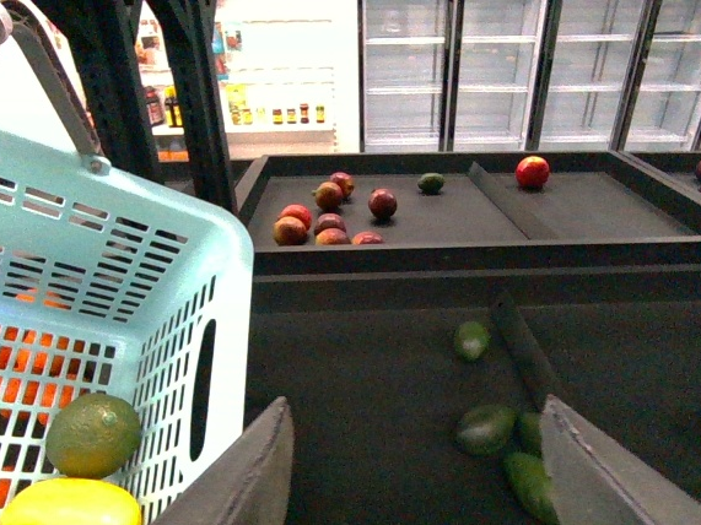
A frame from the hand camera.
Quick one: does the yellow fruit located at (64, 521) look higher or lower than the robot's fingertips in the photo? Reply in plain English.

The yellow fruit located at (64, 521) is lower in the photo.

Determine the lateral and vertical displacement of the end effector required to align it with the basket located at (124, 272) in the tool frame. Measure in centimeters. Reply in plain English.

Move the gripper 22.9cm left and 13.0cm down.

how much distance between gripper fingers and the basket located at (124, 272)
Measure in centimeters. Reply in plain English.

41.3cm from the fingertips.

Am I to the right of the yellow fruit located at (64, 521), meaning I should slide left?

yes

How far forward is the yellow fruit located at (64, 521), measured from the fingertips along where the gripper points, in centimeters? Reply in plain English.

Approximately 13.5cm.

